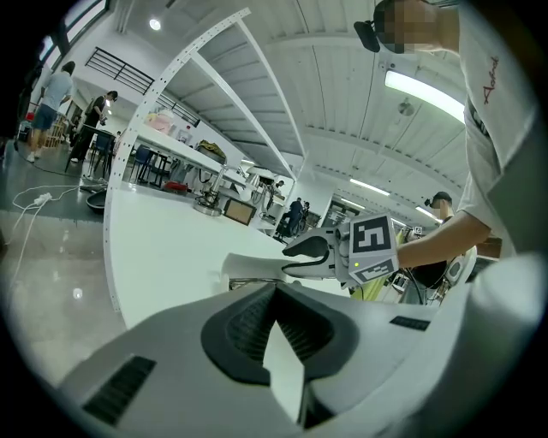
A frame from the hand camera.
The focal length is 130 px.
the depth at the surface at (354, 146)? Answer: 84.0 in.
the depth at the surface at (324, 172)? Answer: 158.5 in.
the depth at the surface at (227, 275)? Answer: 7.8 in.
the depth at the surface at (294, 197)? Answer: 178.0 in.
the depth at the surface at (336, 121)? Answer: 76.9 in.
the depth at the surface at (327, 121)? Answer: 82.5 in.
